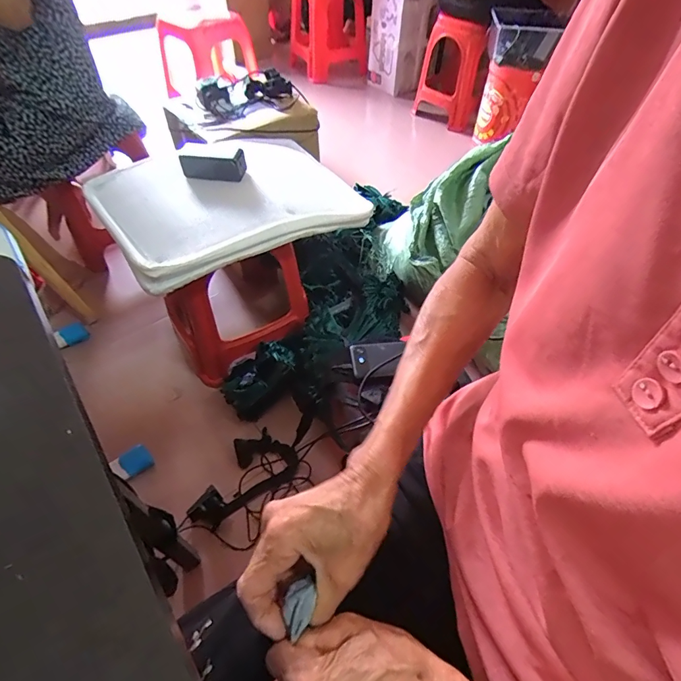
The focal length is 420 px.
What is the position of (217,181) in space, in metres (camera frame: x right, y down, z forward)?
(-0.264, -0.342, 0.900)

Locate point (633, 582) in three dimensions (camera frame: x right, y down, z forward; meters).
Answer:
(0.128, 0.106, 0.183)

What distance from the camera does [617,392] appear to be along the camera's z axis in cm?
18.6

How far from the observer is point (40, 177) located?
1233mm

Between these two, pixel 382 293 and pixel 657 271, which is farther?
pixel 382 293

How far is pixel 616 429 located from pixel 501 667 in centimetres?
18.2

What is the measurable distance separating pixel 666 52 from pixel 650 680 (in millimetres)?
277

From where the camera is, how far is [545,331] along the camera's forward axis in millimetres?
232

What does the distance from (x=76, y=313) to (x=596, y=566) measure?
147.9 centimetres

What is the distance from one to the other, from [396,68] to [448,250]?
1.757 metres

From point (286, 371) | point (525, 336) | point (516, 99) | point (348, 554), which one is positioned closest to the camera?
point (525, 336)

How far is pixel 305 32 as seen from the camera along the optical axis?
2.385 metres

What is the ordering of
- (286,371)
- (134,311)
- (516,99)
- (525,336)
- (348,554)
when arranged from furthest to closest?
(516,99)
(134,311)
(286,371)
(348,554)
(525,336)

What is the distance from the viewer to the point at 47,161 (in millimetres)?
1189

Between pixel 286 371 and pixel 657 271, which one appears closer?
pixel 657 271

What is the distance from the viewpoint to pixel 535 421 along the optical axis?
0.773ft

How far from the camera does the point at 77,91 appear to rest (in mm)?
1047

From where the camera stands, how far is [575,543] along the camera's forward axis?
20.7cm

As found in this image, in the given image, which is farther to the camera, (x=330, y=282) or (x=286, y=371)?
(x=330, y=282)

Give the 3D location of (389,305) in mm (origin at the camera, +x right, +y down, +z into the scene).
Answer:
(137, -96, 1163)

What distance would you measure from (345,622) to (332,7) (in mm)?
2783

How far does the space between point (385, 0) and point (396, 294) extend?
1845 mm

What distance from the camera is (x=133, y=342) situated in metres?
1.318
